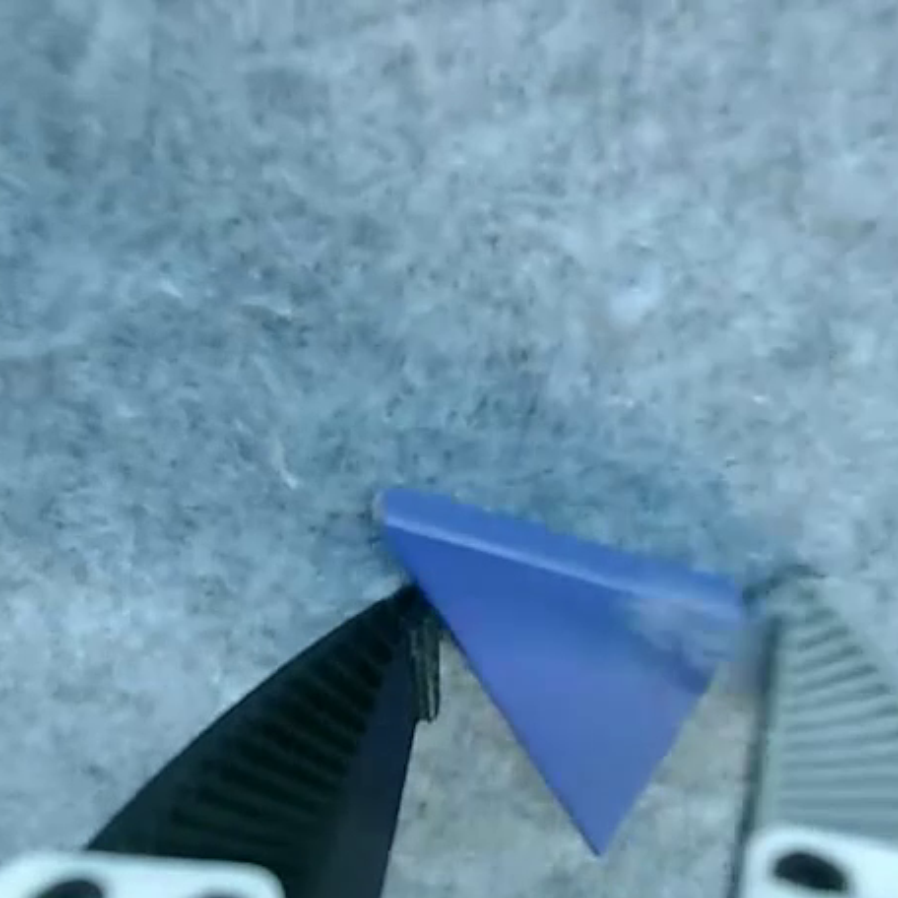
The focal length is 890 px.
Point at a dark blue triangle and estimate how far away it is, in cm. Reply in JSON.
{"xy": [572, 658], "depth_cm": 11.4}
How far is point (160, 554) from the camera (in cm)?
11.5
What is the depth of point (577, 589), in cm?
11.0
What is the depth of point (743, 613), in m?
0.12
